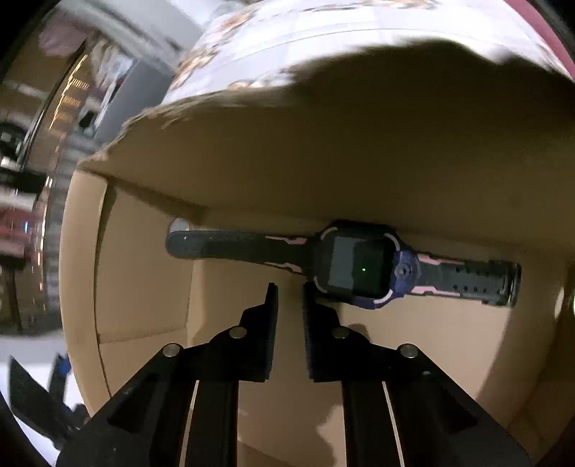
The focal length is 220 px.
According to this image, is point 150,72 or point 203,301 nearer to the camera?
point 203,301

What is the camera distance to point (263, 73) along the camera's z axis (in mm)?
194

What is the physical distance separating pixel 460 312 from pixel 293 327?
0.113m

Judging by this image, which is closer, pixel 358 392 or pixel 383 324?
pixel 358 392

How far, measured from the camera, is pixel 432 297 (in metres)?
0.113

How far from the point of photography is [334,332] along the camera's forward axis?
7.8 centimetres

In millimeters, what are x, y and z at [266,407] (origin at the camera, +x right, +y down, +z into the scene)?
(-23, 141, 142)

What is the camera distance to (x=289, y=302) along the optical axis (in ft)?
0.484

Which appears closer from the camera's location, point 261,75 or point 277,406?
point 277,406

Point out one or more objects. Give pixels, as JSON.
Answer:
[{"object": "dark smartwatch", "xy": [356, 266]}, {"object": "open cardboard box", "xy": [323, 162]}]

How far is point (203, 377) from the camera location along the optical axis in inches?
2.51

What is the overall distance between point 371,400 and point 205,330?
0.541 feet

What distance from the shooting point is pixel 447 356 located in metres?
0.101

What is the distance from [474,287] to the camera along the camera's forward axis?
0.324 ft

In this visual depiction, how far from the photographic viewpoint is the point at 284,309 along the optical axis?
14.8 centimetres

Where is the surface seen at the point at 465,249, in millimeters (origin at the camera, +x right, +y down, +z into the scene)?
(105, 7, 105)

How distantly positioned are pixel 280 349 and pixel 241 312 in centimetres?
4.2

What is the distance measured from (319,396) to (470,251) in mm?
142
